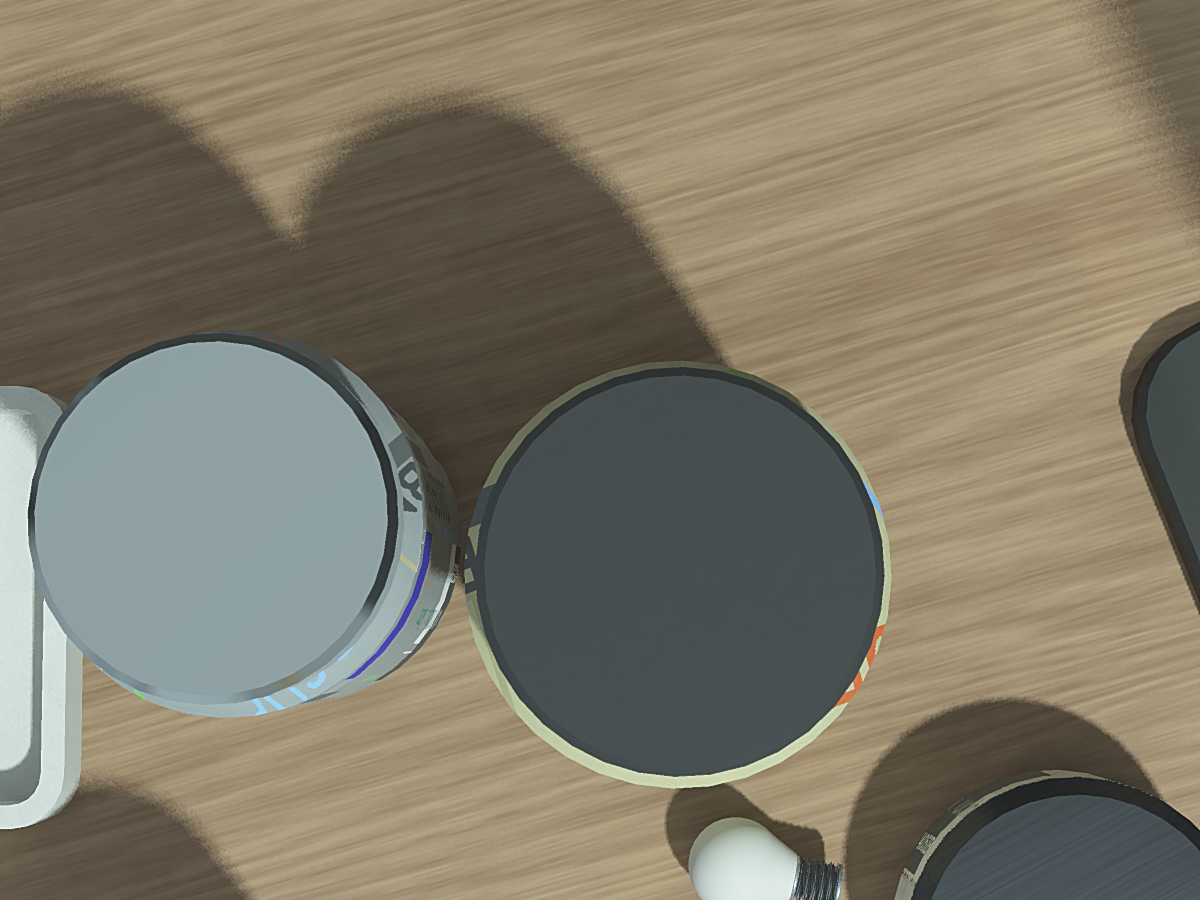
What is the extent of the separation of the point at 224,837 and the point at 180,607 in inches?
5.64

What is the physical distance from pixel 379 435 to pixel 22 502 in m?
0.166

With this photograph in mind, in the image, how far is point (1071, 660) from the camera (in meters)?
0.556

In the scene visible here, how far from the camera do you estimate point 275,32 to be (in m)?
0.573

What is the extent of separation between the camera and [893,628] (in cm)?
55.7

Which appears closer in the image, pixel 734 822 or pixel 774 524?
pixel 774 524

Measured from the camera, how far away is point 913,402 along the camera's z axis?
0.562 metres

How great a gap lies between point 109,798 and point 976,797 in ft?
0.735

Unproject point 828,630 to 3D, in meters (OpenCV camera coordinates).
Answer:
(0.045, 0.036, 0.423)

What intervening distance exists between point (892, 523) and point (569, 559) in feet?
0.520

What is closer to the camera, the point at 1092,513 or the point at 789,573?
the point at 789,573

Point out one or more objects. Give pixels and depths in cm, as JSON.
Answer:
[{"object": "bulb", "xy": [756, 866], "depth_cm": 53.0}]

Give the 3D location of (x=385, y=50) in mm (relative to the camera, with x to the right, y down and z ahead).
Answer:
(-58, -107, 572)

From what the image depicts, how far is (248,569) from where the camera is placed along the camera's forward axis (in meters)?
0.431

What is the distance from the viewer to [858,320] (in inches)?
22.22

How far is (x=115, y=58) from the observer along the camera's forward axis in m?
0.573

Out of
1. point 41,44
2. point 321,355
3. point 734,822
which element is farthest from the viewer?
point 41,44

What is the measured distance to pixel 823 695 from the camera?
0.422 metres
